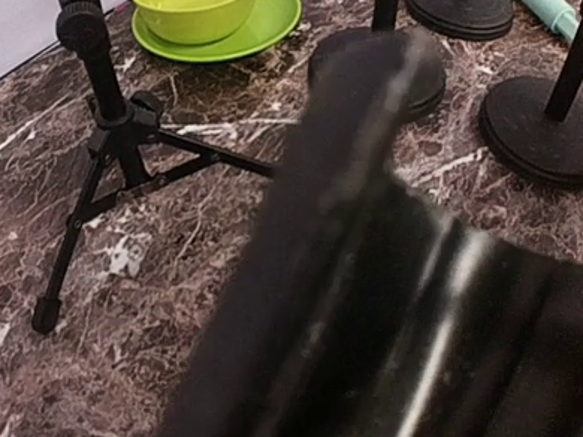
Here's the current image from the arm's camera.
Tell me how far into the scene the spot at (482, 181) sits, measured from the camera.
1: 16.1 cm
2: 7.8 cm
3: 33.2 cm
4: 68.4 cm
3
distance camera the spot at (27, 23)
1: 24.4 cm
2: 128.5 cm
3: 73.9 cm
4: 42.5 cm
4
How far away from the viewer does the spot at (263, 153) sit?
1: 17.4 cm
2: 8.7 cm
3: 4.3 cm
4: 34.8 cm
4
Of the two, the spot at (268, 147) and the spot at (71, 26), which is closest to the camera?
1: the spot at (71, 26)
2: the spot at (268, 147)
1
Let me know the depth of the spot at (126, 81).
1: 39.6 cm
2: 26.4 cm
1
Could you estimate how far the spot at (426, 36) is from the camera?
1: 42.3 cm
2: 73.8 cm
1
